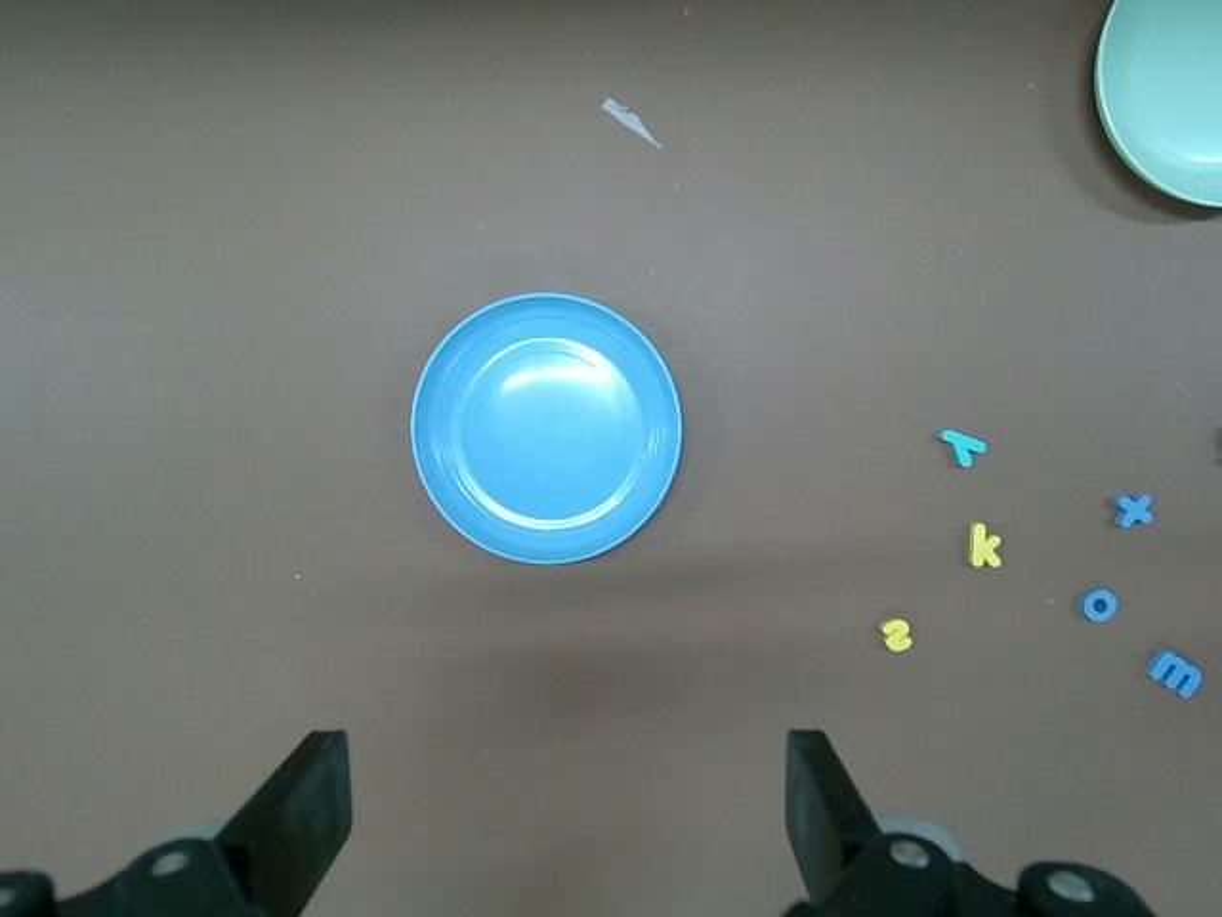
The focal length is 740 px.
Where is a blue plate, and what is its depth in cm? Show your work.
Location: (545, 411)
Endpoints: (451, 333), (643, 525)
Apparent size = sqrt((643 - 451)**2 + (525 - 333)**2) = 272 px
Real size ~ 19.9 cm
Depth = focal length * real size / apparent size = 740 * 19.9 / 272 = 54.1 cm
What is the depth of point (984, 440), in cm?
56.2
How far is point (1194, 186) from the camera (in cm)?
53.8
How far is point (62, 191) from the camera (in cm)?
55.9
